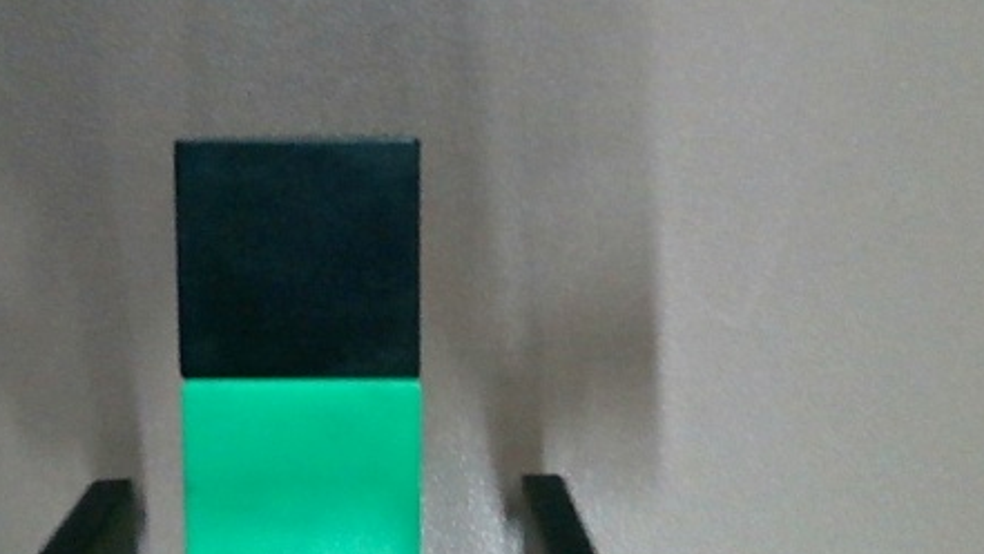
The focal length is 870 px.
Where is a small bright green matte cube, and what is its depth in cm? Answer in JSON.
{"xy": [302, 467], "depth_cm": 12.3}
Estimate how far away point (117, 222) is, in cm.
15.5
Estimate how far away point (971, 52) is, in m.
0.15
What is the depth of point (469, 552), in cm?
15.8
